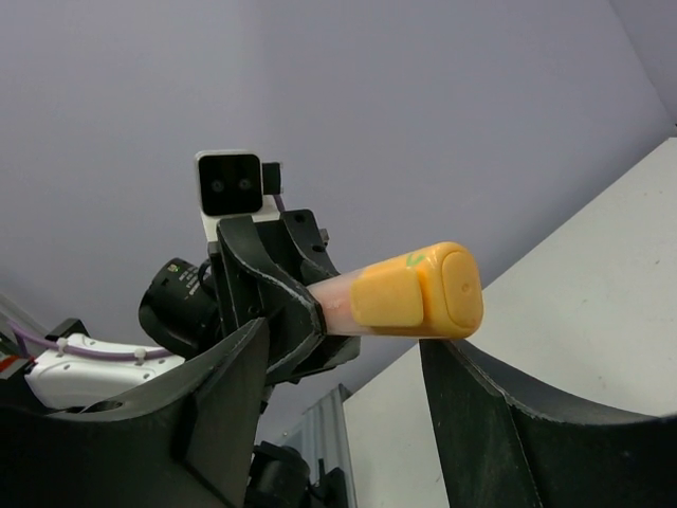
(1) Distance of point <653, 112> from the lens?
Solution: Roughly 68.7 centimeters
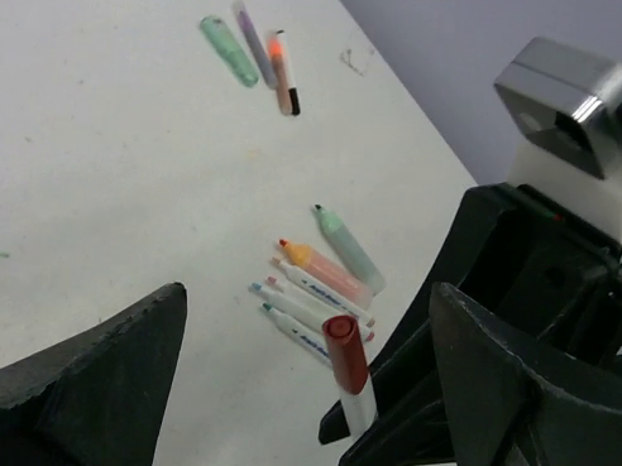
(2) Distance of point <280, 428> from the lens?
Solution: Roughly 36.2 centimeters
